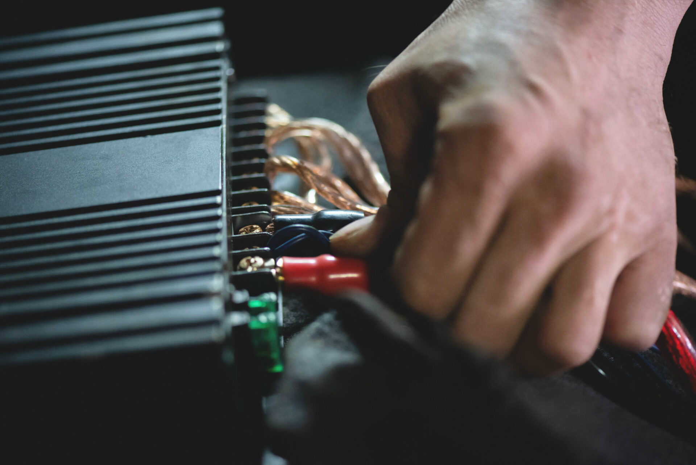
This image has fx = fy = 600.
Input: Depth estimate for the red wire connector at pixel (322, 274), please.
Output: 18.5cm
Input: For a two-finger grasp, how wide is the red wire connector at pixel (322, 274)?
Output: 1.2cm
